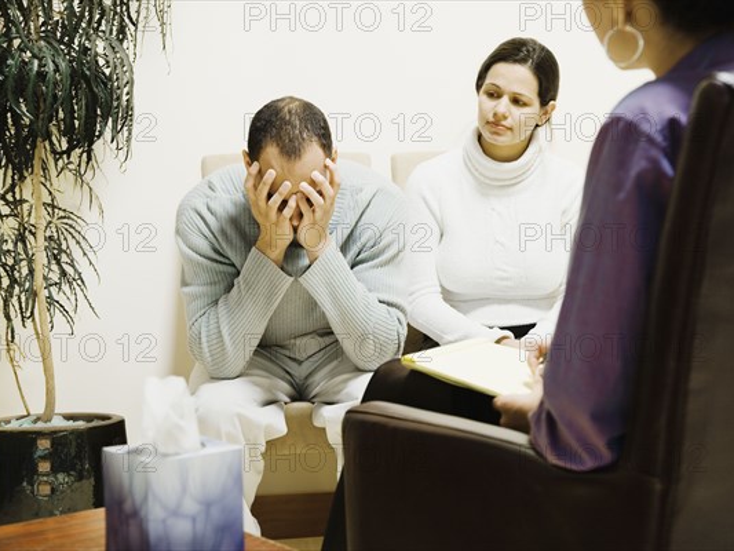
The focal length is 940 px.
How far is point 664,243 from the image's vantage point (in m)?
0.83

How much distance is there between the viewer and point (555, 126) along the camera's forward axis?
2776 mm

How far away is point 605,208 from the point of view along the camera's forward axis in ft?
2.83

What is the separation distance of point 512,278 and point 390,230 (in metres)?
0.40

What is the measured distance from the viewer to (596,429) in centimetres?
89

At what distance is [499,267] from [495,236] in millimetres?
83

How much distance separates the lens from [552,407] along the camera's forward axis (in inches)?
36.2

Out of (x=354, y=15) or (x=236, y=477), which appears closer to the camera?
(x=236, y=477)

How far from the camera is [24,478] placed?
2025mm

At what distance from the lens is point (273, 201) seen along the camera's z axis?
74.6 inches

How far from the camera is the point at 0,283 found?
2.15 meters

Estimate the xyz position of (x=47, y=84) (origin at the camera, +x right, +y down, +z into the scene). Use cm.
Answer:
(-68, -40, 201)

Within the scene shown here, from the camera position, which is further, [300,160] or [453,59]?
[453,59]

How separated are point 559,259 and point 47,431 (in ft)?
4.17

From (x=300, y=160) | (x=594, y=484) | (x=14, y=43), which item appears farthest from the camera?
(x=14, y=43)

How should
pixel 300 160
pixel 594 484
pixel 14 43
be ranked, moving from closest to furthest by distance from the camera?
pixel 594 484 < pixel 300 160 < pixel 14 43

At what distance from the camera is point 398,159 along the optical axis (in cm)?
255

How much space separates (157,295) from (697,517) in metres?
1.88

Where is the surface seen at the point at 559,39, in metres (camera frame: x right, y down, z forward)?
(0.57, -0.69, 2.76)

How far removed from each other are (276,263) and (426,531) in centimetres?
103

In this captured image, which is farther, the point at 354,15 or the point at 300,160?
the point at 354,15

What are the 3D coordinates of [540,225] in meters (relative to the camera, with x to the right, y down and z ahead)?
(0.44, -0.13, 2.37)

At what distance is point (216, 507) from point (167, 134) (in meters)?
1.72
